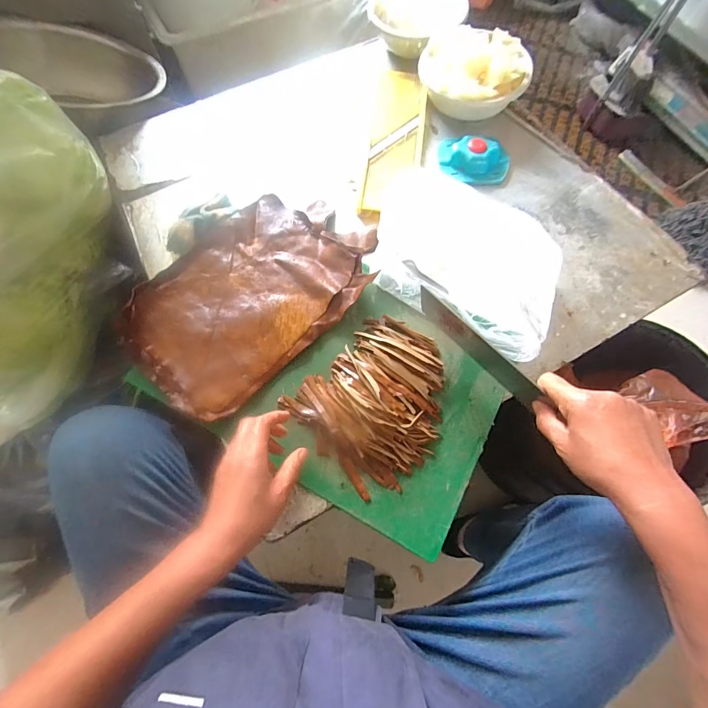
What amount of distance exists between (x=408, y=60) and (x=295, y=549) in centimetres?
105.9

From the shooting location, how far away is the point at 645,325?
0.640m

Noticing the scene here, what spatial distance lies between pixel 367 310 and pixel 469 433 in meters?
0.221

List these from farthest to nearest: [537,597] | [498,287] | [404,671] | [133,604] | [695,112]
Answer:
[695,112] → [498,287] → [537,597] → [133,604] → [404,671]

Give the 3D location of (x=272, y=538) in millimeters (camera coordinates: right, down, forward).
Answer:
(-98, 221, 448)

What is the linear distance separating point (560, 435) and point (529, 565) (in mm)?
181

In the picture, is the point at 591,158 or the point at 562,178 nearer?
the point at 562,178

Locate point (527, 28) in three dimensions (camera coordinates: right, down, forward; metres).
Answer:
(0.665, -1.246, 1.473)

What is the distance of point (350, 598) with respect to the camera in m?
0.387

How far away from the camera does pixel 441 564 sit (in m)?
0.801

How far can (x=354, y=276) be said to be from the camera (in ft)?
1.783

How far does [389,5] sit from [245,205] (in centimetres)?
50.2

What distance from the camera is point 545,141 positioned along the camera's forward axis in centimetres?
70.2

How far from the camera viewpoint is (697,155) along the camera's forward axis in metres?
1.206

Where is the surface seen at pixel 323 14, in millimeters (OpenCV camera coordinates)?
(-85, -920, 1035)

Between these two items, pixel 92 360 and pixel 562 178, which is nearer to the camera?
pixel 92 360

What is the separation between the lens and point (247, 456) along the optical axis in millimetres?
377

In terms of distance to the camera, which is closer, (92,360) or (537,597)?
(537,597)

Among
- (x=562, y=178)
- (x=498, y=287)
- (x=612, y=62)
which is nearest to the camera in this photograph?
(x=498, y=287)

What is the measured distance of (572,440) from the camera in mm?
346

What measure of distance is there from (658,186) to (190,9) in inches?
55.35

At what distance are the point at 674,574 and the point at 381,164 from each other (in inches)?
25.58

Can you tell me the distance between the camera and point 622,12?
1.321 metres
